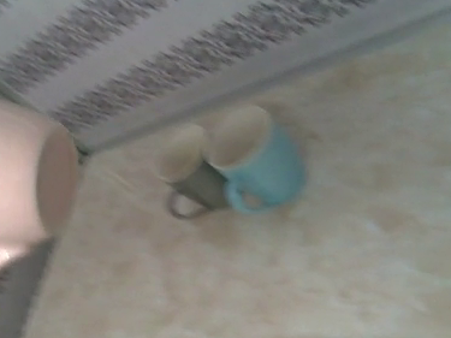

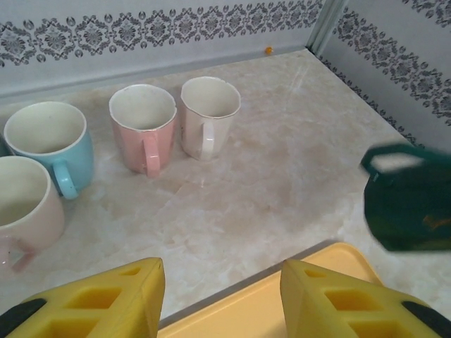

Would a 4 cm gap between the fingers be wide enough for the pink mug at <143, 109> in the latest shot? No.
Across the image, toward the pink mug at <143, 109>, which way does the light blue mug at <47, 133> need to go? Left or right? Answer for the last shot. Right.
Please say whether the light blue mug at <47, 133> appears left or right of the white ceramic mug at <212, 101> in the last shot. Left.
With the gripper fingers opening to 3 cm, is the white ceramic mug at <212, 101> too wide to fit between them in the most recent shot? Yes.
